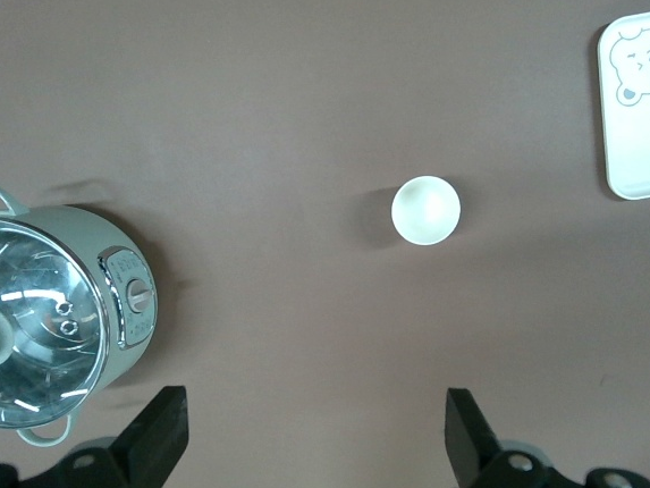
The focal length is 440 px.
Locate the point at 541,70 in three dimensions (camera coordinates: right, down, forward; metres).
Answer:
(0.271, -0.216, 0.535)

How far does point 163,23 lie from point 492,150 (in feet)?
1.470

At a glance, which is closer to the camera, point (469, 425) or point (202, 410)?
point (469, 425)

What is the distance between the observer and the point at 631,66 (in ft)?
1.716

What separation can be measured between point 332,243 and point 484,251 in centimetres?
20.2

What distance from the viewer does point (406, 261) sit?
1.915ft

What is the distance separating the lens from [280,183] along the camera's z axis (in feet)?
1.906

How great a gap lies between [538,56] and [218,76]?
0.403 metres

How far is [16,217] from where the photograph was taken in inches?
19.64

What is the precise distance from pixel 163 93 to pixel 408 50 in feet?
1.043

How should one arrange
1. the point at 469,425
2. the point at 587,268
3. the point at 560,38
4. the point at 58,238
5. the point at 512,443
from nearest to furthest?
1. the point at 469,425
2. the point at 58,238
3. the point at 560,38
4. the point at 587,268
5. the point at 512,443

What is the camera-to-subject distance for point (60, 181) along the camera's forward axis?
603mm

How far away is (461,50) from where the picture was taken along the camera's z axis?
0.539 m

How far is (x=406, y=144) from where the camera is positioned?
1.841 feet

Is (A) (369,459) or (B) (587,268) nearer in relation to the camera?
(B) (587,268)

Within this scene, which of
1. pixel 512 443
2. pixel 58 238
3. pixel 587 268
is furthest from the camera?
pixel 512 443

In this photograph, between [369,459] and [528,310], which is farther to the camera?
[369,459]

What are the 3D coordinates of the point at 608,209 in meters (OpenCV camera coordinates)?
(0.369, -0.045, 0.553)

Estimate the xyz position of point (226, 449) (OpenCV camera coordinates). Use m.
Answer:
(-0.144, 0.301, 0.645)

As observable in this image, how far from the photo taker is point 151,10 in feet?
1.840

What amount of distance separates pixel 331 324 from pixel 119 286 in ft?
0.882

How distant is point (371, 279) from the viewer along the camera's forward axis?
59.1 cm
